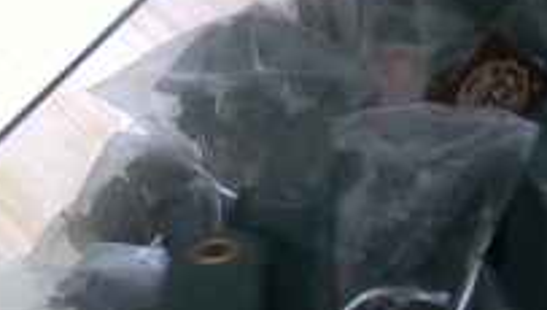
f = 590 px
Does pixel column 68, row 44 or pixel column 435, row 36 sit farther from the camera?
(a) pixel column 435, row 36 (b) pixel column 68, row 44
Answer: b
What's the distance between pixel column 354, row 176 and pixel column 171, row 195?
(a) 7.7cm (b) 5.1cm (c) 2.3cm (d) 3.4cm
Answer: b
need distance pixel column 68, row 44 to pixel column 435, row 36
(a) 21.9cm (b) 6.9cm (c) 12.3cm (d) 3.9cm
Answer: c
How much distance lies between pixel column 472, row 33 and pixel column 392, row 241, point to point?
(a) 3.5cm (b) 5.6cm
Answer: b
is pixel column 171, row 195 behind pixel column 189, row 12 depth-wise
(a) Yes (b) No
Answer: b
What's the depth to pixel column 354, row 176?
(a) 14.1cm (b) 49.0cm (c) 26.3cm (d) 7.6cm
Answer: d
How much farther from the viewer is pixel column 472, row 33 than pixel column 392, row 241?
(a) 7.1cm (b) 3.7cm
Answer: b
